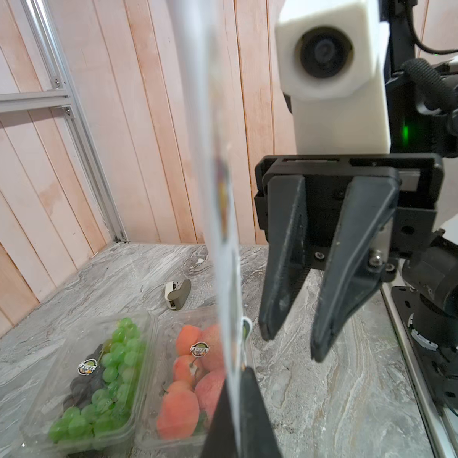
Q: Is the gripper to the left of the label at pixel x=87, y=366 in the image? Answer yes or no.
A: no
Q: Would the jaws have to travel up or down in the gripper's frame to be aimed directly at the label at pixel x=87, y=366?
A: down
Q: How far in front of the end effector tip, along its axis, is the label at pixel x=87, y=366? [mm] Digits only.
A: 162
